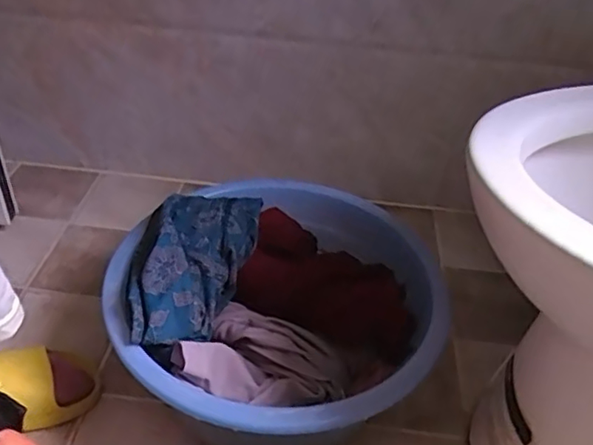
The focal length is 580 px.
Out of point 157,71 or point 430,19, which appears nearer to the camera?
point 430,19

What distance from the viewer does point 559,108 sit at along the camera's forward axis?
0.506m

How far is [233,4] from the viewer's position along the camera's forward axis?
85.4cm

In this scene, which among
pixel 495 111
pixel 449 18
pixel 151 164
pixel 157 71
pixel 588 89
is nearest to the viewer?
pixel 495 111

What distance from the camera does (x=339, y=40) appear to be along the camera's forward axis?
0.871m

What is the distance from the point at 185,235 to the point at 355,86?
428mm

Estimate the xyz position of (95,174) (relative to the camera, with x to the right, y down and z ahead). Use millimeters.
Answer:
(-362, -87, 1035)

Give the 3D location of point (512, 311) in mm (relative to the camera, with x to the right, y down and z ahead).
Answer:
(309, 128, 825)

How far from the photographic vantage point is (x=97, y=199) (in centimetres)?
99.9

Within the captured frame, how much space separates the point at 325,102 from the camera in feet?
3.099

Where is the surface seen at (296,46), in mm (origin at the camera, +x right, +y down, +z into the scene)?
(1, -271, 886)

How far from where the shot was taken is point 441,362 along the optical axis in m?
0.779

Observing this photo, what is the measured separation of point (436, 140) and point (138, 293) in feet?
1.932

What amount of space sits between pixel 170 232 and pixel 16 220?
1.412 ft

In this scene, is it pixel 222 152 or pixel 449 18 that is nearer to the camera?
pixel 449 18

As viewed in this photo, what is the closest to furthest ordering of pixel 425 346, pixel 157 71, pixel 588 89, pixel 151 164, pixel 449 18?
1. pixel 588 89
2. pixel 425 346
3. pixel 449 18
4. pixel 157 71
5. pixel 151 164

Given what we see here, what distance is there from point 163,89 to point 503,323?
64.4cm

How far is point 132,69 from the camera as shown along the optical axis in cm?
94.0

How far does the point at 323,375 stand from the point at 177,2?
1.964ft

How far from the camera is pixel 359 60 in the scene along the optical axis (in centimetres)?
89.4

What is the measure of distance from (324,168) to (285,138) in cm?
9.1

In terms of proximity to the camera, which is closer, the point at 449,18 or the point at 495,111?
the point at 495,111

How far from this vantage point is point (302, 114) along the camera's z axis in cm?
96.1
